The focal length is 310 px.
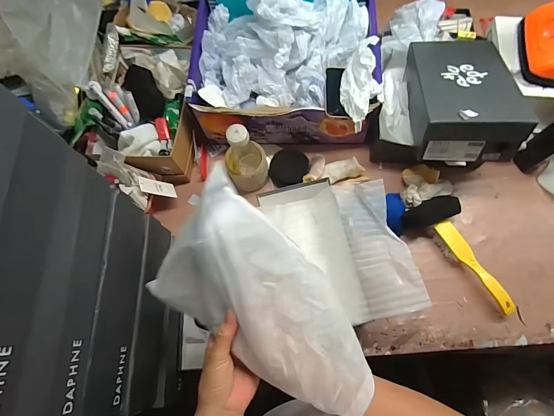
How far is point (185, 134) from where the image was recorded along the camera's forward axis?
721 millimetres

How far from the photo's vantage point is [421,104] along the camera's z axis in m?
0.601

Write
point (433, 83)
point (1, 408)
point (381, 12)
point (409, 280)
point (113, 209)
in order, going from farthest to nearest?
point (381, 12)
point (433, 83)
point (409, 280)
point (113, 209)
point (1, 408)

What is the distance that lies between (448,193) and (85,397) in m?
0.729

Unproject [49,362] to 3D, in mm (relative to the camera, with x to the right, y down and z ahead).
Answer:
(-218, 150, 305)

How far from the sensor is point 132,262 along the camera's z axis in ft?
1.567

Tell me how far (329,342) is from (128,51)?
802mm

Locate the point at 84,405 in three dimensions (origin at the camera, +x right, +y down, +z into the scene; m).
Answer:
(-0.218, 0.227, 0.356)

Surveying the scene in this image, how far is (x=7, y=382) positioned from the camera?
266mm

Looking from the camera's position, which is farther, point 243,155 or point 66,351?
point 243,155

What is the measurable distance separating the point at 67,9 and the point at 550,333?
1.170 meters

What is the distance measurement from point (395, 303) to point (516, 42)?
2.091 feet

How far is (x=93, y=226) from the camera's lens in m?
0.400

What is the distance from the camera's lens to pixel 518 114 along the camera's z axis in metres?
0.521

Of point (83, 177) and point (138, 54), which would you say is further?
point (138, 54)

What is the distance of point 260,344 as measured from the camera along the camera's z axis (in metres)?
0.348

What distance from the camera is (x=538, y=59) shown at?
2.102 ft

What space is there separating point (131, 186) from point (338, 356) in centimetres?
54.9

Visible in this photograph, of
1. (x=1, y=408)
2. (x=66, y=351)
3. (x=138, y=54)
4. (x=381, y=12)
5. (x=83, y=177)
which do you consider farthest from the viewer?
(x=381, y=12)

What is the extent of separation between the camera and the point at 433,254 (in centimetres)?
65.1

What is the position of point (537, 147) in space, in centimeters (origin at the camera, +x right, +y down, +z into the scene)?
(56.1, -12.9, 63.9)

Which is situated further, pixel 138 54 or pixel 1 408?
pixel 138 54

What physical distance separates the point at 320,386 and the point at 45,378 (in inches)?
10.73
